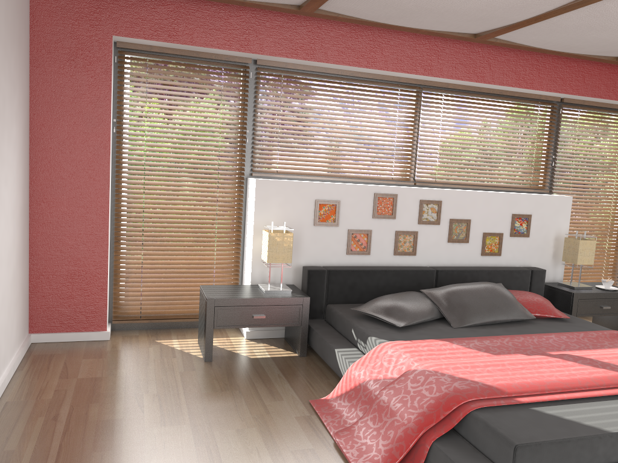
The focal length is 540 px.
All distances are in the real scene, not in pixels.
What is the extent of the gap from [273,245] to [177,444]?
1558 mm

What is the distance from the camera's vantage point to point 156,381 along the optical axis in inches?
124

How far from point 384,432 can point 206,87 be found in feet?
9.00

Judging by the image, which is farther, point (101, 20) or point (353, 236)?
point (353, 236)

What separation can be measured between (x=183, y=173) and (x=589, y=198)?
12.6ft

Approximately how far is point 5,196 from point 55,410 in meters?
1.16

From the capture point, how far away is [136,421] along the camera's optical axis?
2.64 metres

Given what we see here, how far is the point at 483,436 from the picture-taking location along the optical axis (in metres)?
2.17

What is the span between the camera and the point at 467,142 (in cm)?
473

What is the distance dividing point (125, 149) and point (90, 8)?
3.15ft

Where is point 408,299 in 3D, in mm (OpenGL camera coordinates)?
(684, -469, -3667)

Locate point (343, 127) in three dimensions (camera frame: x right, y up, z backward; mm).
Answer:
(277, 846, -4351)

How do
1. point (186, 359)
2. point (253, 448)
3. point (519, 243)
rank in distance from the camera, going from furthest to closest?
point (519, 243), point (186, 359), point (253, 448)

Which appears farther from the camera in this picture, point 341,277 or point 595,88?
point 595,88

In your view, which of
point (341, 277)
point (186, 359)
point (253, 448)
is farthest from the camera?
point (341, 277)

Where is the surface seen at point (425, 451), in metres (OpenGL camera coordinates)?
(0.49, -0.92, -2.24)

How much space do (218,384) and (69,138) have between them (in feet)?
6.27

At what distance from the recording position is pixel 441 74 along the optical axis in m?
4.36

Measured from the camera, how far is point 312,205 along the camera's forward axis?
13.3ft

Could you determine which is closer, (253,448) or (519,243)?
(253,448)

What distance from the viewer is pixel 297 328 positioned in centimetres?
375

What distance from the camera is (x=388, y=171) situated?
451cm

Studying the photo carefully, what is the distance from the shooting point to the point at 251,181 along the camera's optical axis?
4045mm
